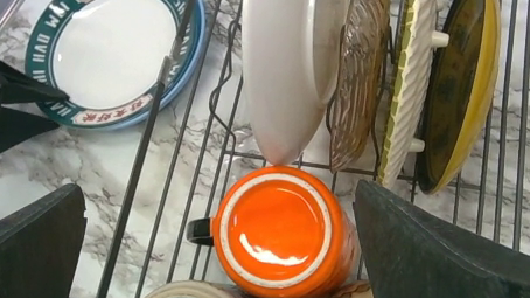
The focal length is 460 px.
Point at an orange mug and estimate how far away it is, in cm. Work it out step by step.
Location: (284, 238)
Endpoints: (236, 283), (328, 190)
Size in the image = sqrt((328 - 236)**2 + (283 - 190)**2) = 131 px
True size ~ 7.9 cm
Depth = focal length * true size / size in the image = 460 * 7.9 / 131 = 27.7 cm
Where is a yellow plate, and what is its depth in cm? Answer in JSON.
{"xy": [465, 67], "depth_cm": 25.0}
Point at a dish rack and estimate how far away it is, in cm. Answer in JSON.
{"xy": [492, 182], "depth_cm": 34.8}
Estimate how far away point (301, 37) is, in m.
0.259
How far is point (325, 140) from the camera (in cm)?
40.3
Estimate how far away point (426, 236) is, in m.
0.094
